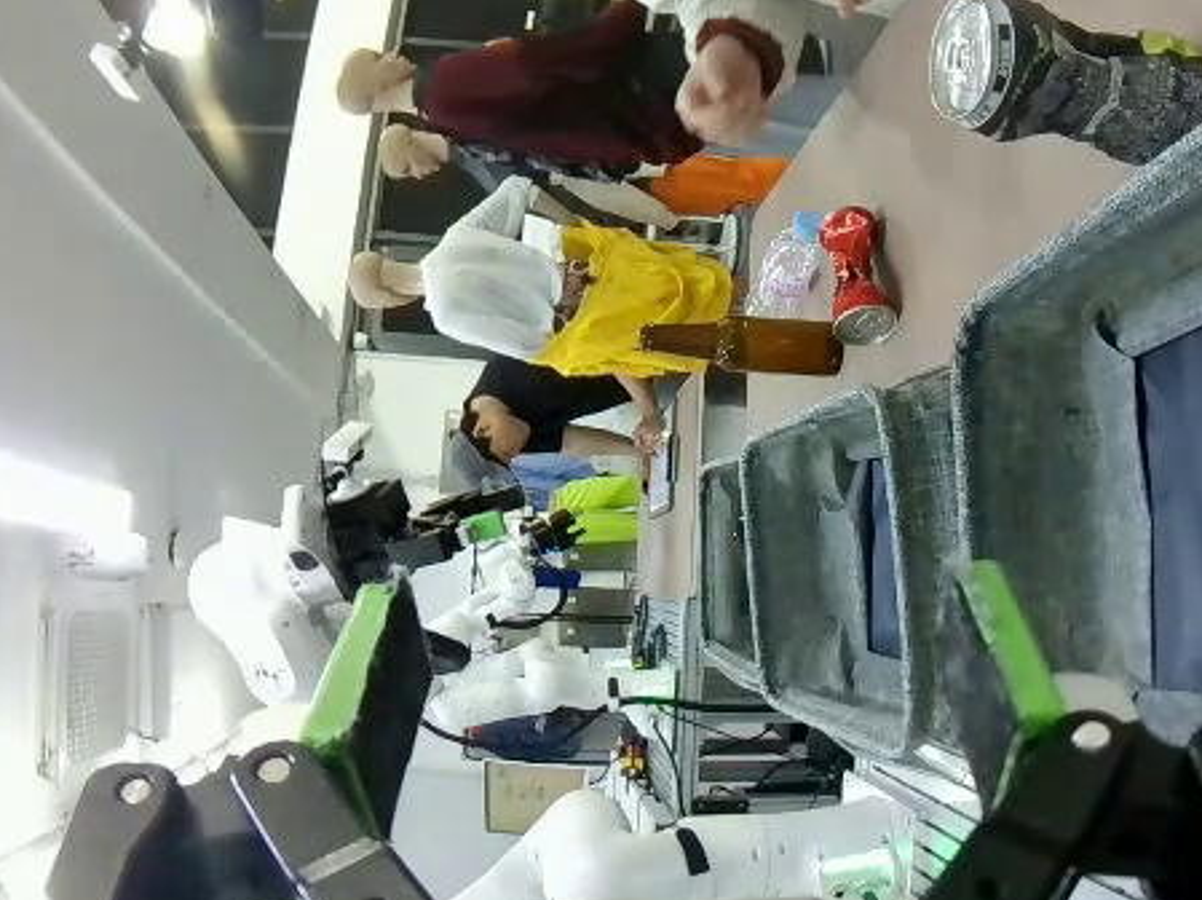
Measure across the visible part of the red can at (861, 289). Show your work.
Real span ~ 12.0 cm
Edges: (849, 206), (869, 344)
Span in the image = sqrt((869 - 849)**2 + (344 - 206)**2) = 139 px
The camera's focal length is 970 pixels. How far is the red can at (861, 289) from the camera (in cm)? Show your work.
Distance = focal length * real span / span in the image = 970 * 12.0 / 139 = 83.7 cm
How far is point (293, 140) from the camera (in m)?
5.411
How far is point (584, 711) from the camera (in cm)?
238.1
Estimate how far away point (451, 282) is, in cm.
273.1
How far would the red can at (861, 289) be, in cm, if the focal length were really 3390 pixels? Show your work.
Distance = focal length * real span / span in the image = 3390 * 12.0 / 139 = 292.7 cm
